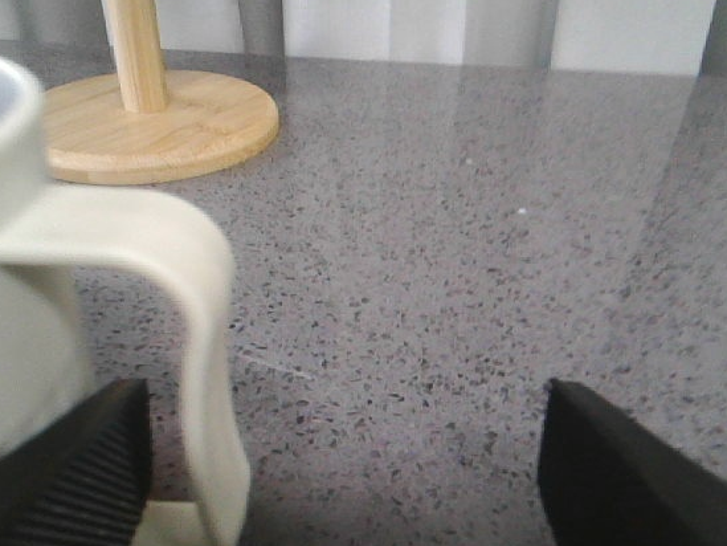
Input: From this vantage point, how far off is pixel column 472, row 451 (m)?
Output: Pixel column 472, row 451 sits about 0.164 meters away.
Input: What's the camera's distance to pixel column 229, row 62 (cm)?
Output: I'd estimate 43.6 centimeters.
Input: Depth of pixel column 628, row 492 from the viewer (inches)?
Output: It's 3.5 inches away.
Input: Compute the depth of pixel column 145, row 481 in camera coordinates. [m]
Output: Looks like 0.112 meters.
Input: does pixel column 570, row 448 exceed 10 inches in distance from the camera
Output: No.
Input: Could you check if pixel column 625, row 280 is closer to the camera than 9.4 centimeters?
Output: No.
